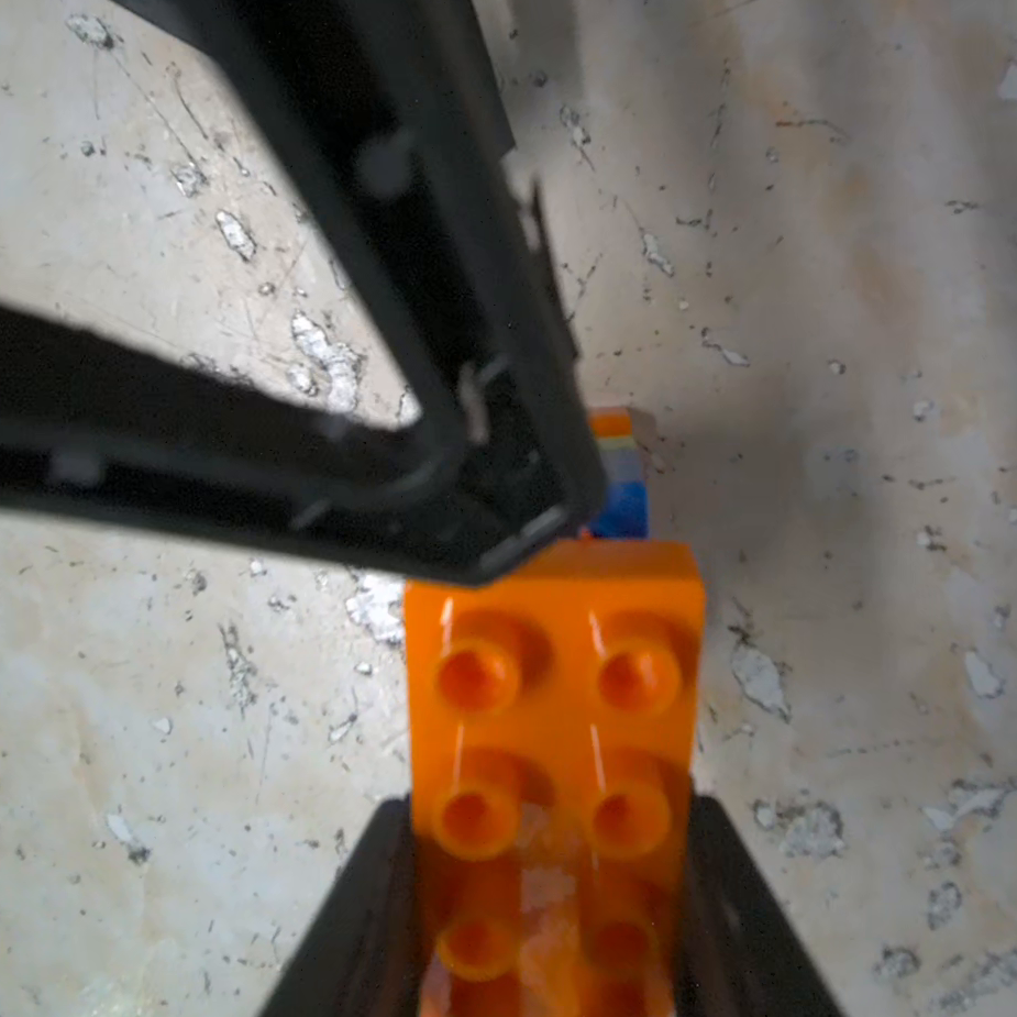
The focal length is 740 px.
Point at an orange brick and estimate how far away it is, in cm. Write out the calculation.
Location: (555, 661)
Opposite edges: (412, 809), (688, 809)
Size in the image = 688 − 412 = 276 px
Real size ≈ 3.0 cm
Depth = focal length × real size ÷ size in the image = 740 × 3.0 ÷ 276 = 8.0 cm
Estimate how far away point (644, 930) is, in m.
0.083
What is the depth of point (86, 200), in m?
0.156
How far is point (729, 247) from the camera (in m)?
0.147
